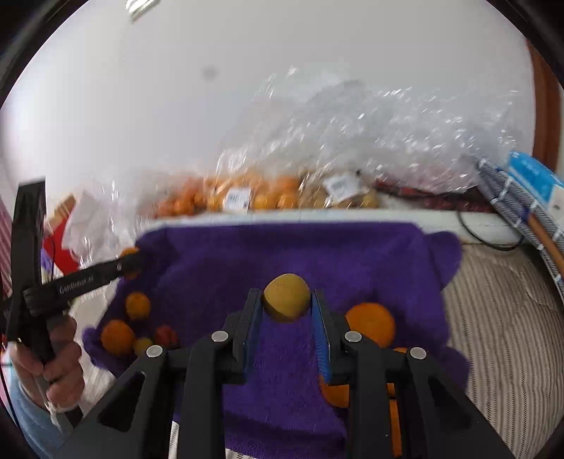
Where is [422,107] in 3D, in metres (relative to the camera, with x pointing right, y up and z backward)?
(0.191, 0.185, -0.216)

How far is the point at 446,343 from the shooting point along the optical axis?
0.325ft

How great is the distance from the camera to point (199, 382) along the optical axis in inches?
2.08

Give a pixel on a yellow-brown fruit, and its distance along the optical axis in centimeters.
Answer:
(287, 297), 10.9 centimeters

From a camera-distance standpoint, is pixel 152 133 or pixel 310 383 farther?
pixel 152 133

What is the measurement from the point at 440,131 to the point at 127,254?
41.4 cm

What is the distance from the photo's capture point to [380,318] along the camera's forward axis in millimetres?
131

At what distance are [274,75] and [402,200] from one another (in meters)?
0.275

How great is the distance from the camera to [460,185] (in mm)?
189

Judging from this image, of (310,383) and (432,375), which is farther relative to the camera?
(310,383)

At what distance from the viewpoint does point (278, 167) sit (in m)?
0.325

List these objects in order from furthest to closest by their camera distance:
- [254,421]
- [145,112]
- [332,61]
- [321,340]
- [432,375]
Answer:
[145,112] > [332,61] > [254,421] > [321,340] > [432,375]

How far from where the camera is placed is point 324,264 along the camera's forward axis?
21.3 centimetres

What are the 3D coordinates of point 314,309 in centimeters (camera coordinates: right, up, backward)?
(1.4, -3.5, -10.4)

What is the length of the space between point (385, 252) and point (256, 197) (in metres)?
0.189

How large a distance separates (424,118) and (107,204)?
1.638ft

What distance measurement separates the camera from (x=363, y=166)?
0.249 meters

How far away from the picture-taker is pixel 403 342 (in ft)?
0.431
